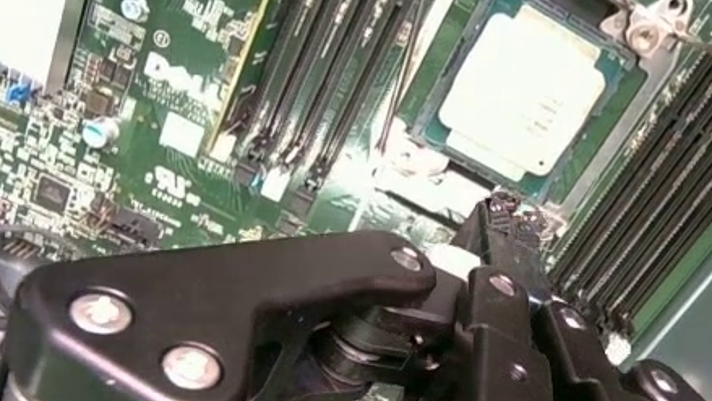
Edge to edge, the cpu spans 0.042 metres.
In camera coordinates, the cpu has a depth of 0.202 metres.
